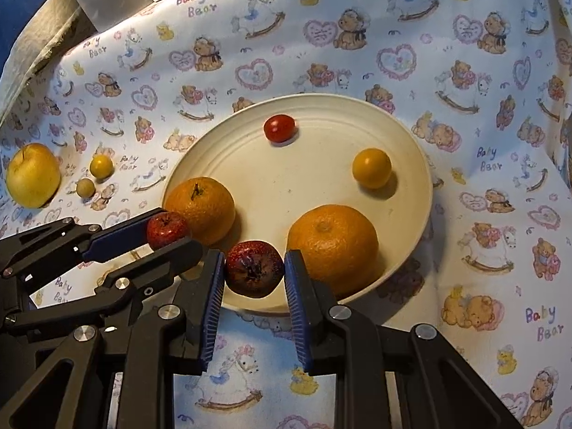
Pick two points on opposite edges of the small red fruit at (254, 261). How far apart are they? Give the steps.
True span ~ 2.6 cm
Endpoints: (253, 298), (255, 240)
Span in pixels = sqrt((255 - 253)**2 + (298 - 240)**2) = 58 px
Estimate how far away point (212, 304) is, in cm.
8.7
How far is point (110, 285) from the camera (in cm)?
11.4
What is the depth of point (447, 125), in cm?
20.5
